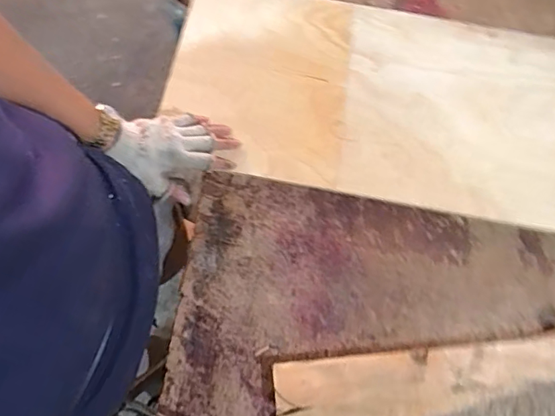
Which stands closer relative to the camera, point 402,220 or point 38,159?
point 38,159

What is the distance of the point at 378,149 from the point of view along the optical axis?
710 mm

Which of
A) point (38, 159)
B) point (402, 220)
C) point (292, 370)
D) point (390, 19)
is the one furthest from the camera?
point (390, 19)

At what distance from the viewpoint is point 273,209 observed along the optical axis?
685 mm

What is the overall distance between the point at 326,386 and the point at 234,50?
49.0 centimetres

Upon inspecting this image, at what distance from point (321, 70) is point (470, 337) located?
0.420 meters

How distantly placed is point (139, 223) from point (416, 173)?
393mm

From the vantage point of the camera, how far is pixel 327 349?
64.1cm

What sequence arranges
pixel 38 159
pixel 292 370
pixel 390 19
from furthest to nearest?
pixel 390 19 > pixel 292 370 > pixel 38 159

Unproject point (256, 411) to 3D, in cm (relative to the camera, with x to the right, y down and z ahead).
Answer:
(-2.7, 23.6, 61.5)

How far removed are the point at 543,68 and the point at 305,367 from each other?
1.875 feet

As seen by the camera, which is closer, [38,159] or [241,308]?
[38,159]

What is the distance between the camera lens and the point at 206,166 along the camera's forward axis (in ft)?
2.153

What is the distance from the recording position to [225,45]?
743 mm

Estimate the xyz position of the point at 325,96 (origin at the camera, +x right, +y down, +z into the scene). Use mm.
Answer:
(73, -172, 730)

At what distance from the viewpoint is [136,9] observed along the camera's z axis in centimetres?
155.5

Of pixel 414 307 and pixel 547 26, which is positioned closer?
pixel 414 307

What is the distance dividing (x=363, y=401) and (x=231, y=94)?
44.7 centimetres

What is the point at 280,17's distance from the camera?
762 millimetres

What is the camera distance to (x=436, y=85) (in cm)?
74.2

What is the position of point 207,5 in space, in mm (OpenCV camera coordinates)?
(-116, -338, 764)

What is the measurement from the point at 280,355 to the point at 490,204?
35.4 centimetres

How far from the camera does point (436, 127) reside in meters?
0.723
